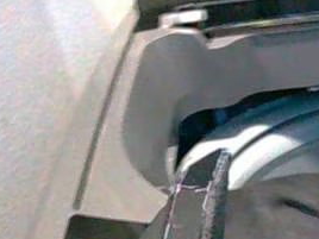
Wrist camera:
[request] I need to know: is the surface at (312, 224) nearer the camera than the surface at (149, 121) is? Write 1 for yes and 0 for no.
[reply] 1
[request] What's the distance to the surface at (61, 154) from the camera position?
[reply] 298 millimetres.
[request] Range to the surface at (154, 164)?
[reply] 332 millimetres.
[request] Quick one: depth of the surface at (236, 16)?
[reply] 452 millimetres.
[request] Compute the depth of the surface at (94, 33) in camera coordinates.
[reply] 697 millimetres.
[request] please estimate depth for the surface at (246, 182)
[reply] 489 millimetres.
